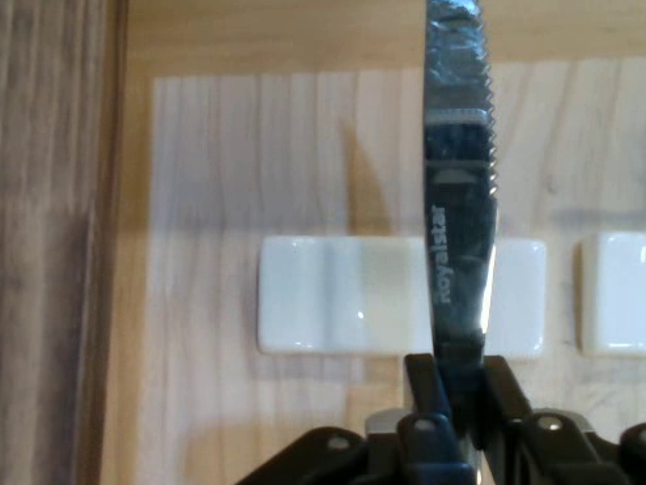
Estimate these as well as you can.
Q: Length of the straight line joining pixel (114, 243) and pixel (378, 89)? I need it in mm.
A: 142 mm
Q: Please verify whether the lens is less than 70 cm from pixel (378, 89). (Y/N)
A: Y
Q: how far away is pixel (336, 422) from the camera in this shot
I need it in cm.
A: 29.8 cm
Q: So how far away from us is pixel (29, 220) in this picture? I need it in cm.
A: 21.1 cm
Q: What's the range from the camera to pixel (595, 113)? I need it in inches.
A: 12.2 in
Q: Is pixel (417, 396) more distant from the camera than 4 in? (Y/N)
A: Y
